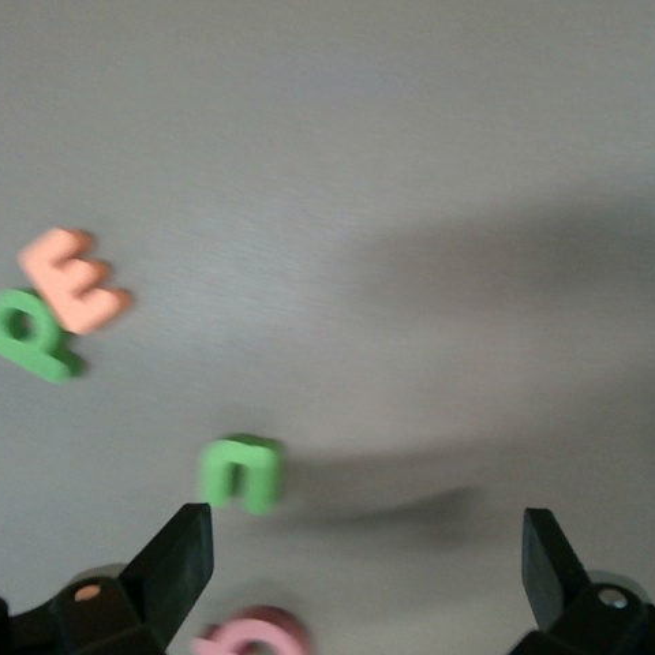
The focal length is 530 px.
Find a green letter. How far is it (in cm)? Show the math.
Location: (240, 471)
Edge pixels: (199, 466), (282, 479)
Size in pixels = sqrt((282 - 199)**2 + (479 - 466)**2) = 84 px
True size ~ 2.7 cm
Distance = focal length * true size / size in pixels = 530 * 2.7 / 84 = 17.0 cm
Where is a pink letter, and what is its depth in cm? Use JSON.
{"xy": [254, 635], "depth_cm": 18.1}
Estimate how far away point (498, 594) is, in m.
0.18
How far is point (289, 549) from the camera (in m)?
0.18
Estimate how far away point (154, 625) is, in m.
0.12
